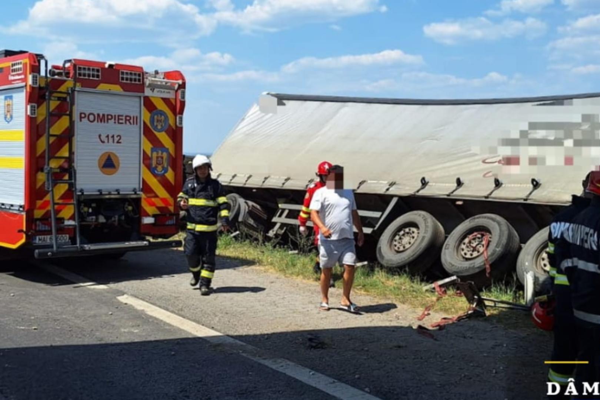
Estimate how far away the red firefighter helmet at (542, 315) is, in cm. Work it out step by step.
Edges: (545, 300), (545, 330)
Actual size ≈ 19.2 cm
Apparent size = 330 − 300 = 30 px
Focal length ≈ 690 px
Distance from the camera = focal length × actual size / apparent size = 690 × 19.2 / 30 = 441.6 cm
